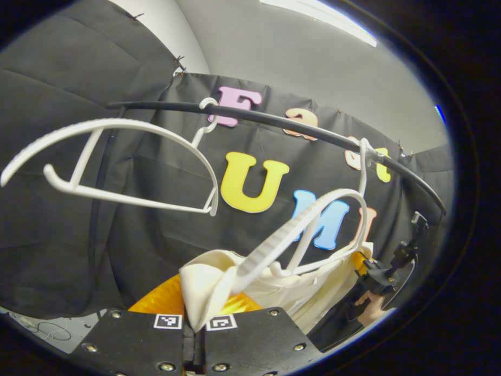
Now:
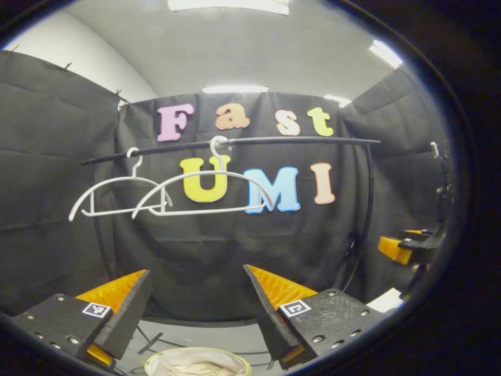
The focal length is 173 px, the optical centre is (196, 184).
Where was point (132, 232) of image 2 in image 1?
[138, 217]
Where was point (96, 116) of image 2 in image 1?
[148, 72]
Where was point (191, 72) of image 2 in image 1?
[253, 71]
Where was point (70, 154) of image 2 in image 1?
[100, 100]
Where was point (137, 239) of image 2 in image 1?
[141, 227]
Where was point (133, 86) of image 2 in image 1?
[193, 61]
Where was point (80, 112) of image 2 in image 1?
[132, 61]
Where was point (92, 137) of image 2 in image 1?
[133, 92]
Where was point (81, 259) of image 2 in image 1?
[60, 232]
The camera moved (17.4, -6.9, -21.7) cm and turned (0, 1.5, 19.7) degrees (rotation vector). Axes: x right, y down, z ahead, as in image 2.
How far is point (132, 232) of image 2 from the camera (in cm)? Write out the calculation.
In image 1: (138, 217)
Lens distortion: too large to triangulate
Depth by eye ≈ 99.0 cm
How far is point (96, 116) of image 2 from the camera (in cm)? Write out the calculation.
In image 1: (148, 72)
Lens distortion: too large to triangulate
Depth by eye ≈ 110.1 cm
